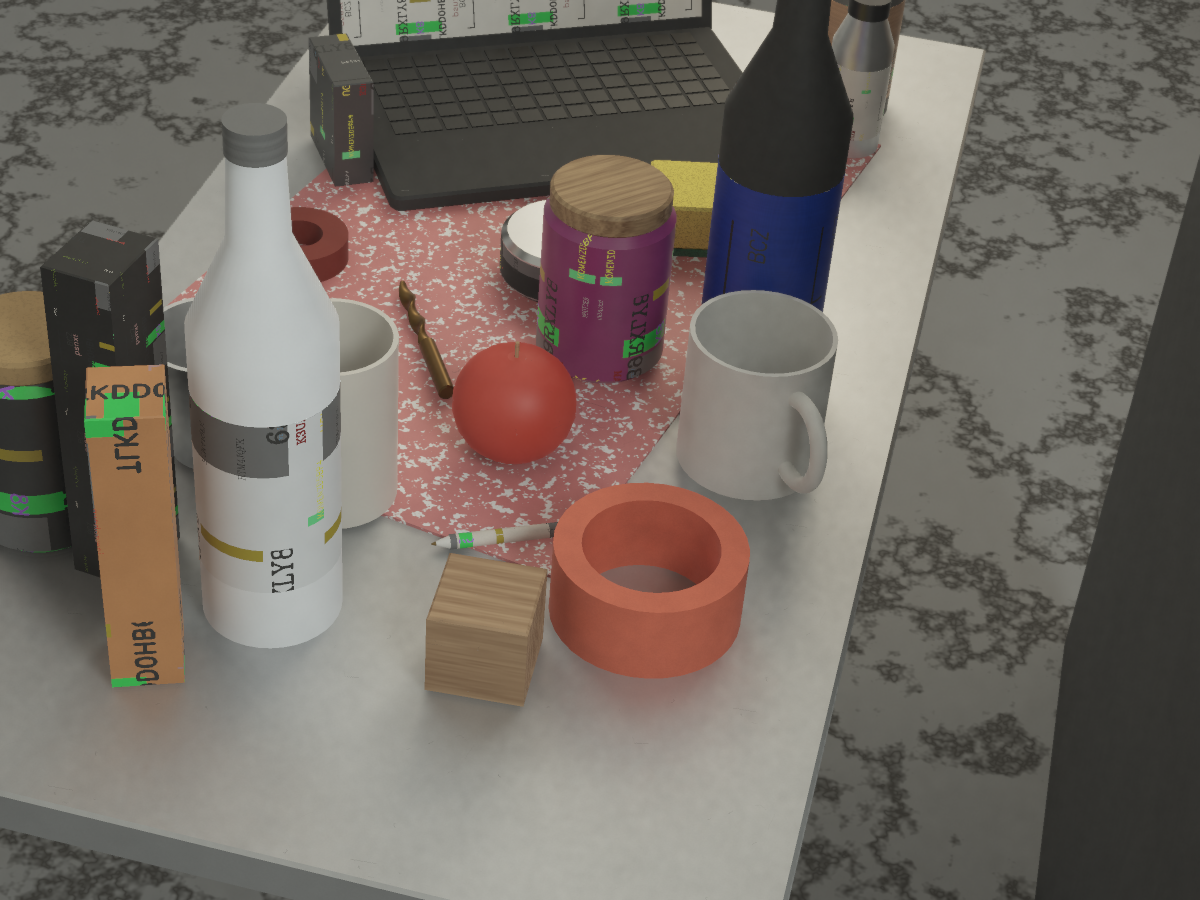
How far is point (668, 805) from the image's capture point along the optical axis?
3.546ft

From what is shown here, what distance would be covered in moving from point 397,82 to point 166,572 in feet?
2.079

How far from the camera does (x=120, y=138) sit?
2733mm

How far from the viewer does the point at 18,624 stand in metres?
1.151

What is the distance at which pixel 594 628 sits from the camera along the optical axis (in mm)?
1140

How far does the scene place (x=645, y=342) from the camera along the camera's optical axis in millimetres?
1336

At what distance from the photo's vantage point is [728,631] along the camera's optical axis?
1160mm

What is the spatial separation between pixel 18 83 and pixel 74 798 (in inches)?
76.74

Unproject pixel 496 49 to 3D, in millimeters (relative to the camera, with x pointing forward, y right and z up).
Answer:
(1657, -80, 309)

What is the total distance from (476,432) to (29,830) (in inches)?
13.46

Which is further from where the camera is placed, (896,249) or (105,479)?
(896,249)

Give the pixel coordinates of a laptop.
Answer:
(532, 90)

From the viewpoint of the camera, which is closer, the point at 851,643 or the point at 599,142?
the point at 599,142

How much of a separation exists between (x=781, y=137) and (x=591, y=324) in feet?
0.564

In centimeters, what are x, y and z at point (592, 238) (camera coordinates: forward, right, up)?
(128.3, -0.4, 12.6)

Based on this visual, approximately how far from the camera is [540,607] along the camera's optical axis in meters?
1.132

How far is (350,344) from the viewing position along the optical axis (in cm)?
123.0

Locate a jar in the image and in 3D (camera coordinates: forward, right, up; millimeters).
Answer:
[606, 267], at (1289, 4, 109)

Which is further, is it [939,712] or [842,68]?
[939,712]
